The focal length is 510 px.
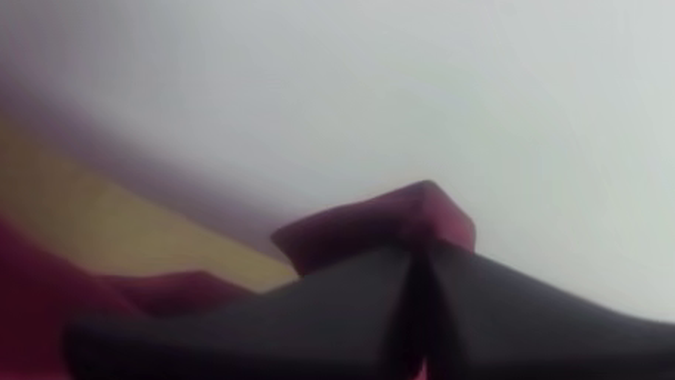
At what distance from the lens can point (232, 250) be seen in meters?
0.426

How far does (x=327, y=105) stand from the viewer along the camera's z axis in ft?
1.500

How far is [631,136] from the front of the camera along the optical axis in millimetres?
384

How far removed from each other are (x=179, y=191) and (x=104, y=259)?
218mm

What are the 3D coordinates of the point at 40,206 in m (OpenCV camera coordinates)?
(-0.267, 0.024, 0.399)

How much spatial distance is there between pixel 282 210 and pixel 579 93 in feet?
1.084

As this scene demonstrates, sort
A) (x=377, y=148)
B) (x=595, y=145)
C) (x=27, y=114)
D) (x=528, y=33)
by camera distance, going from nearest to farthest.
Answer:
(x=528, y=33)
(x=595, y=145)
(x=377, y=148)
(x=27, y=114)

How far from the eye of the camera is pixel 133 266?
388mm

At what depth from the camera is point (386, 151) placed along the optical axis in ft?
1.538

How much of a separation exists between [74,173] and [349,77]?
275 millimetres

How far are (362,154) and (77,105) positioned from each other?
14.42 inches

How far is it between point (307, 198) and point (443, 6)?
25.1 centimetres

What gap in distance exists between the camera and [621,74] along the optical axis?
354 mm

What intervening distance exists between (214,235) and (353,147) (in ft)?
0.502

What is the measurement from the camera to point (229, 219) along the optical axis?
59.6cm

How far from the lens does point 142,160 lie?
0.584 m

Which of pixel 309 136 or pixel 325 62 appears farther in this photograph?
pixel 309 136

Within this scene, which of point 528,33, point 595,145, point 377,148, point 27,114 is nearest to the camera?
point 528,33

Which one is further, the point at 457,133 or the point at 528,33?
the point at 457,133

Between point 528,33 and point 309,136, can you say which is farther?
point 309,136

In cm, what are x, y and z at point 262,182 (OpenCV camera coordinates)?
(-8.1, -0.7, 54.1)

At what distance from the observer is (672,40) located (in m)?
0.320

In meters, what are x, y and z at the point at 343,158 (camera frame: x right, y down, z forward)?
(0.006, -0.030, 0.489)
